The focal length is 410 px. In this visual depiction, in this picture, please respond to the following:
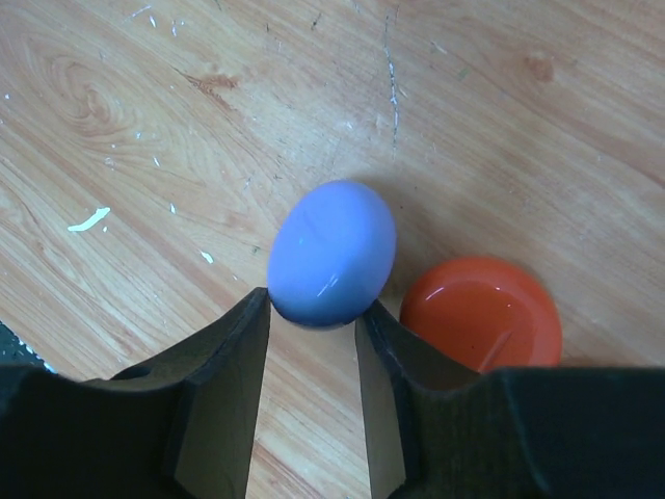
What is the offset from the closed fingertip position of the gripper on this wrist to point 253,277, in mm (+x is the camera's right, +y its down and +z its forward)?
(-26, -7, 22)

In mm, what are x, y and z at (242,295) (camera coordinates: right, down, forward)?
(-38, 21, 175)

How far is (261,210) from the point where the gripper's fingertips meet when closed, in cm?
4.1

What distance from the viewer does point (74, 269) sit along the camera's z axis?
21.3cm

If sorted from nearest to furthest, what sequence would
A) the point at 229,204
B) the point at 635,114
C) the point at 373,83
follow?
1. the point at 635,114
2. the point at 373,83
3. the point at 229,204

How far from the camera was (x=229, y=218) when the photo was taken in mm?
167

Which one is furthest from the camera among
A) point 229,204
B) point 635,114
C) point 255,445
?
point 255,445

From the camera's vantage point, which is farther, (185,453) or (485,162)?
(485,162)

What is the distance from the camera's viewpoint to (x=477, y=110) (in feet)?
0.41

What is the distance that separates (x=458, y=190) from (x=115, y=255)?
16.3 cm

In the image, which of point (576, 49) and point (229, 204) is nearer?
point (576, 49)

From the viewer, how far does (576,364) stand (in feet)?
0.43

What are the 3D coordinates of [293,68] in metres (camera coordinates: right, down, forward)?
(-0.013, -0.063, 0.141)

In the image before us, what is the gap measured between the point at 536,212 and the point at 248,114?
0.348ft

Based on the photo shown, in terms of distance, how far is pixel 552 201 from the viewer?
12.2cm

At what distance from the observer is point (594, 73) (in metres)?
0.11

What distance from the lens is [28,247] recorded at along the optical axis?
22.2cm

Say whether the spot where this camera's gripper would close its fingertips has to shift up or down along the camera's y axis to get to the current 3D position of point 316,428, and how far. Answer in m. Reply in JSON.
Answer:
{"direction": "down", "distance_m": 0.061}

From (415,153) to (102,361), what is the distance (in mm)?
203

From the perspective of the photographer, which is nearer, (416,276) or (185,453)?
(185,453)

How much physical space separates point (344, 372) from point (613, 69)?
136mm

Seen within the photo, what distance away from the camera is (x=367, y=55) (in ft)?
0.43

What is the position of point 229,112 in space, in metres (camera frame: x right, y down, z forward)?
(-0.039, -0.052, 0.155)

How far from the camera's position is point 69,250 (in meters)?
0.21

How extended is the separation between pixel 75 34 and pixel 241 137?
0.302 ft

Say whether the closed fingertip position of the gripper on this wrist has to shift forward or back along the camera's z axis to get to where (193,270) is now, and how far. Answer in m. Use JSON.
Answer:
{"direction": "forward", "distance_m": 0.033}

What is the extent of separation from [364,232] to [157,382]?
69 mm
